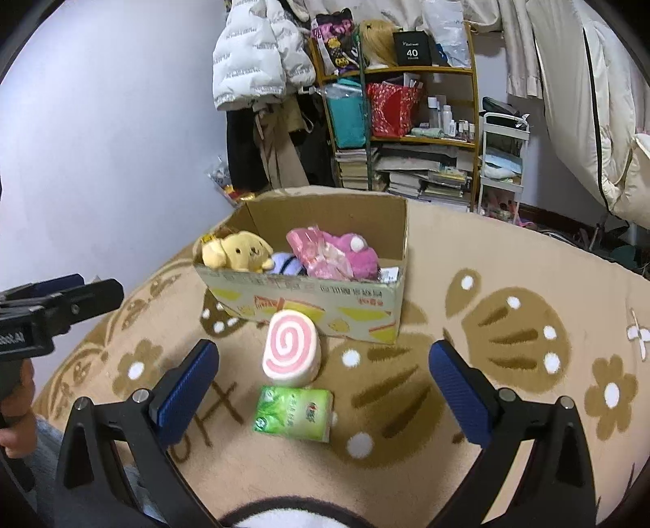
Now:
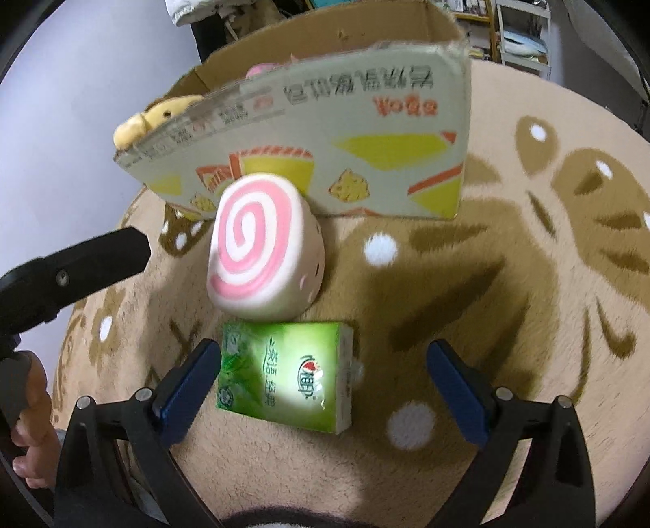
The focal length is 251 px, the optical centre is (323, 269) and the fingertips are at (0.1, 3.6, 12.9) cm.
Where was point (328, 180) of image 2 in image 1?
[329, 320]
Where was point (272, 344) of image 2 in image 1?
[293, 397]
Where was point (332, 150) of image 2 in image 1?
[334, 310]
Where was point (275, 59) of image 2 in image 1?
[306, 223]
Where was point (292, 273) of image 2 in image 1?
[309, 366]
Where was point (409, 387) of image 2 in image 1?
[359, 425]
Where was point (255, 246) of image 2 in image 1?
[292, 350]
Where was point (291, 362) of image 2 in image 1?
[303, 405]
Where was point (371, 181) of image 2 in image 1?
[350, 325]
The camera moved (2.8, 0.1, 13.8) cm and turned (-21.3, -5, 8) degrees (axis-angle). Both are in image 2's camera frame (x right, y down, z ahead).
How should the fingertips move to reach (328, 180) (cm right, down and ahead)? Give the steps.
In image 1: (329, 320)
Lens distortion: too large to triangulate
Depth by eye ≈ 13.3 cm
Right of the camera ≈ 0.2 cm
Down from the camera ≈ -5.0 cm
From the fingertips = (right, down, depth) - fingertips = (0.2, -5.0, 13.3) - (0.1, 3.6, 12.9) = (0.1, -8.6, 0.4) cm
Is that point where the fingertips would close? no
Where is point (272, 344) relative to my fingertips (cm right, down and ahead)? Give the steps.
In image 1: (293, 397)
Lens distortion: large, but it mostly cancels out here
Without the rotation = (293, 397) rotated by (21.3, 5, -8) degrees = (327, 295)
Shift in x = 327 - 272 = 55 px
Pixels from centre = 327 - 323 = 4 px
Depth = (focal length × move right - pixels from centre × move ahead) / shift = (251 × 2.8 - 4 × 13.8) / 55 = (702.8 - 55.2) / 55 = 647.6 / 55 = 11.8 cm
Right of the camera ≈ -2.5 cm
Down from the camera ≈ 3.7 cm
From the fingertips = (right, down, depth) - fingertips = (-2.5, 3.7, 11.8) - (0.1, 3.6, 12.9) = (-2.6, 0.1, -1.1) cm
Is that point where the fingertips would close? maybe
